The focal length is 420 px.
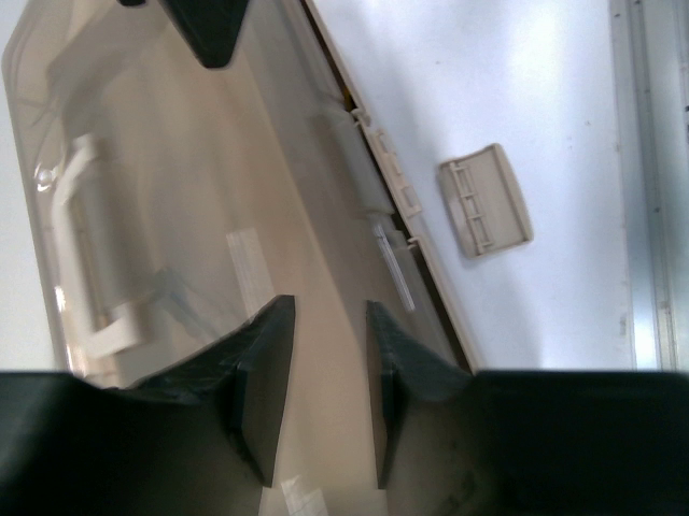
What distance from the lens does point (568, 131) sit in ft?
1.096

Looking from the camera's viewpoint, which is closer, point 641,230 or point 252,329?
point 252,329

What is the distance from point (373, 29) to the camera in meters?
0.417

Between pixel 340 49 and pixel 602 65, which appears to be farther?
pixel 340 49

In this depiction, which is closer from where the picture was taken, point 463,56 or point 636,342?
point 636,342

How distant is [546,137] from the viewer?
34.1 centimetres

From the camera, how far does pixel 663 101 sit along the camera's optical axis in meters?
0.310

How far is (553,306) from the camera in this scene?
0.330 m

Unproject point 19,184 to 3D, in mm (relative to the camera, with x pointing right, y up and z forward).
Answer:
(-437, 105, 563)

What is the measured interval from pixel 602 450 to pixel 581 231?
34.1 centimetres

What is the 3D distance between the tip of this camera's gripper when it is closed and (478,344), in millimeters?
241

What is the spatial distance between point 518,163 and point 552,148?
1.10 inches

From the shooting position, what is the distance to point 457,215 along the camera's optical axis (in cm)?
36.8

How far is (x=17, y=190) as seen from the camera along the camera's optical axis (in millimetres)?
560

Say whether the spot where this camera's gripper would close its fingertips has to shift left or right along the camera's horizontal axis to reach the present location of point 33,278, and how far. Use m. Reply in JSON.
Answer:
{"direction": "left", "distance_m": 0.421}

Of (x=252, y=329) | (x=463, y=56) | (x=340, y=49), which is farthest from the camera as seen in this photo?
(x=340, y=49)

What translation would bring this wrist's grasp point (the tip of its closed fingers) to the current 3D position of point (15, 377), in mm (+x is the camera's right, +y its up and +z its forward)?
(-20, 7, -116)

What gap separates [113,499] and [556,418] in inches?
1.45

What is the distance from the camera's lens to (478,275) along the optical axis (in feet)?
1.172

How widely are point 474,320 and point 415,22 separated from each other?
28.4cm

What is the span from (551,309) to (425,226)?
12.4 centimetres

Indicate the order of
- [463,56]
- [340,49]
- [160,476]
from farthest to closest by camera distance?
[340,49] > [463,56] > [160,476]

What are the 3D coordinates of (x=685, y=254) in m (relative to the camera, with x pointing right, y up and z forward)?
(0.242, 0.006, 0.297)

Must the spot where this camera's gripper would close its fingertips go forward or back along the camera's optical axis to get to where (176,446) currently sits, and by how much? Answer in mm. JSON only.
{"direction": "back", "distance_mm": 101}

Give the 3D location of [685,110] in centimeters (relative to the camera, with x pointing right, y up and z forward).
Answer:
(24.7, 11.0, 30.4)

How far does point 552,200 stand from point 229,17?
0.282 m

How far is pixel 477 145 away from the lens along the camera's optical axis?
1.197 ft
